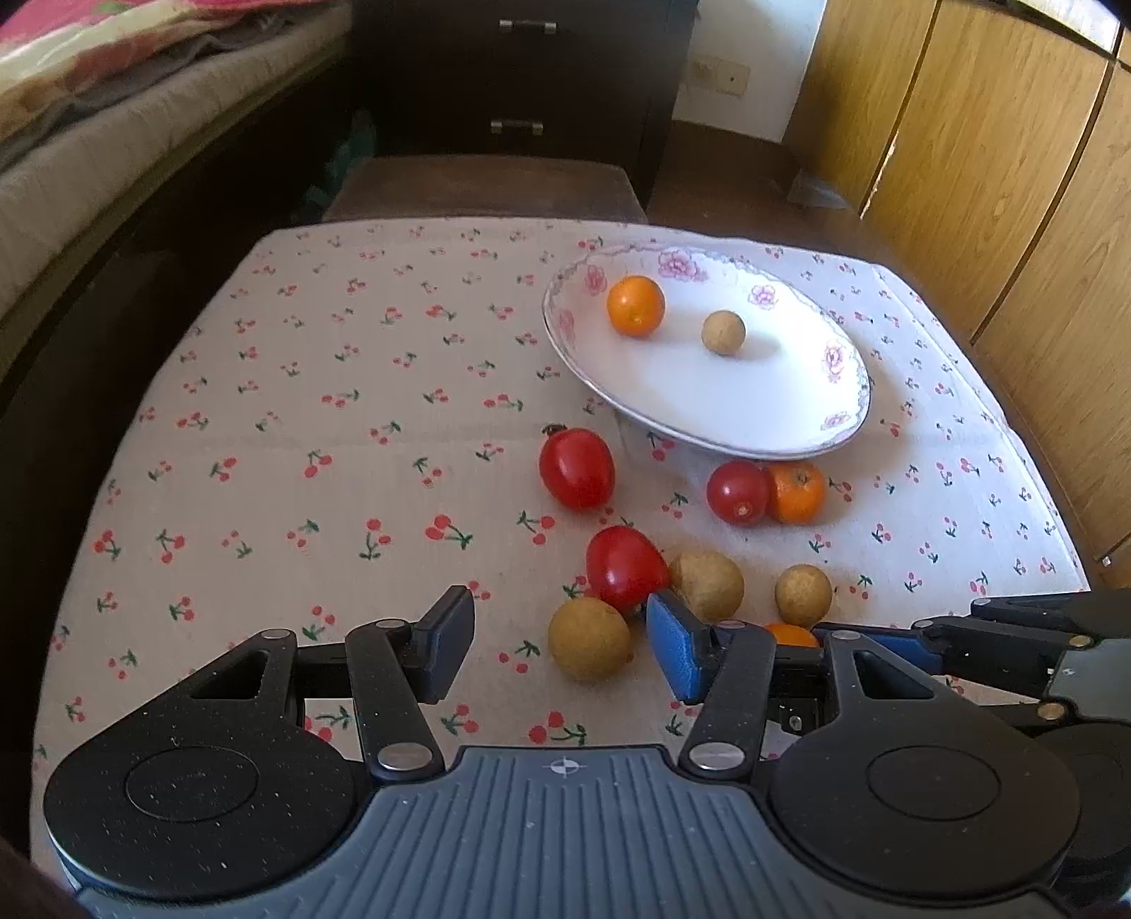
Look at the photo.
In this image, the depth of the brown round fruit located at column 591, row 642 is roughly 17.0 centimetres.
The brown round fruit located at column 591, row 642 has a width of 2.8 centimetres.
In this photo, of the white floral plate and the dark drawer chest, the one closer to the camera is the white floral plate.
The estimated width of the red fruit located at column 575, row 461 is 3.0 centimetres.
